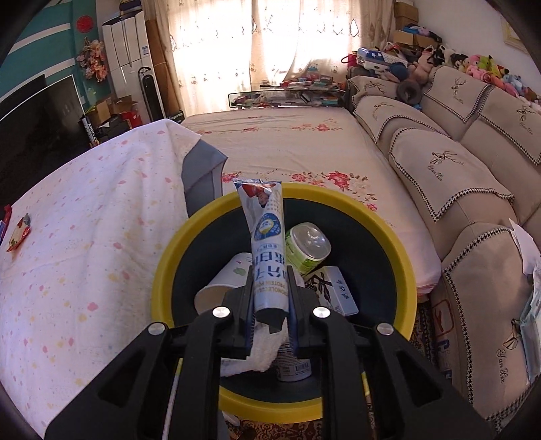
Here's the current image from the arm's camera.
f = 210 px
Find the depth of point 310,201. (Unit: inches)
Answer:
9
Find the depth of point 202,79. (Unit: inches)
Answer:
81
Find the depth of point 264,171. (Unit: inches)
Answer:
44
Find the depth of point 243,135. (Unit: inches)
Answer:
59
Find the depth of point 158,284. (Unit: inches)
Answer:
6
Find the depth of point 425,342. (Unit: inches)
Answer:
22
